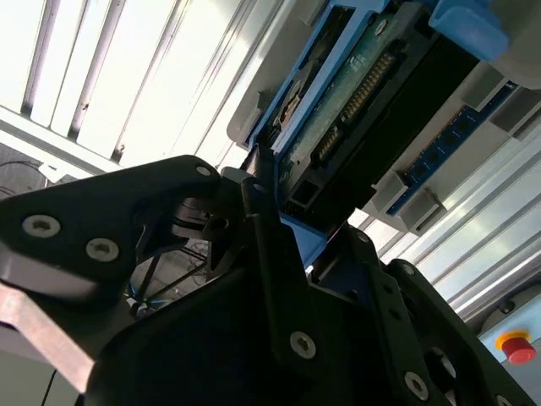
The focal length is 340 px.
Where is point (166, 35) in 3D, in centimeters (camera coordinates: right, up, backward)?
(-7.8, 12.6, -25.2)

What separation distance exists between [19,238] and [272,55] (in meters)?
0.228

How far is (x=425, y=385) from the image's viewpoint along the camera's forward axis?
7.0cm

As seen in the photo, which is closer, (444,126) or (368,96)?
(368,96)

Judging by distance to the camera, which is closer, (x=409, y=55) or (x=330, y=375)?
(x=330, y=375)

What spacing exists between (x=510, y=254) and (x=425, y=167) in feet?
0.572

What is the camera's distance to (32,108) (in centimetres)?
28.5

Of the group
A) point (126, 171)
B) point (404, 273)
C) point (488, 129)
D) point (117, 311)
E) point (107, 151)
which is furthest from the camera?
point (107, 151)

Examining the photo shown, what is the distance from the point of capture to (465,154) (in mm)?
289

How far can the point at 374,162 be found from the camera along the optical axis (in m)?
0.115

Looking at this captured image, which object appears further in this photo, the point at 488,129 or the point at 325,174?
the point at 488,129

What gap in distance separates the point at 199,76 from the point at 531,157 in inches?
11.79

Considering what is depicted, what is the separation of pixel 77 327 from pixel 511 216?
1.280 feet

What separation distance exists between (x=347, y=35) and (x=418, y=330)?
0.111 m

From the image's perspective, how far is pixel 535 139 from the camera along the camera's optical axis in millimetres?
289

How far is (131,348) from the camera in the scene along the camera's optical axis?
56 mm

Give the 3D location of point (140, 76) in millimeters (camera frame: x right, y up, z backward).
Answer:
(-103, 101, -269)

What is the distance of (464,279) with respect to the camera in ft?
1.246

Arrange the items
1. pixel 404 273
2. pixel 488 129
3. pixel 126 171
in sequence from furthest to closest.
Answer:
1. pixel 488 129
2. pixel 404 273
3. pixel 126 171

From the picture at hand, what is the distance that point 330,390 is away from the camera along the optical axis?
0.065 m

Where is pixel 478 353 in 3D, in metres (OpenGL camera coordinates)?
(0.058, -0.042, -0.091)

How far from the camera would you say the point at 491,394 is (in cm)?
8.0

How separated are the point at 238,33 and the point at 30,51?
0.539 feet
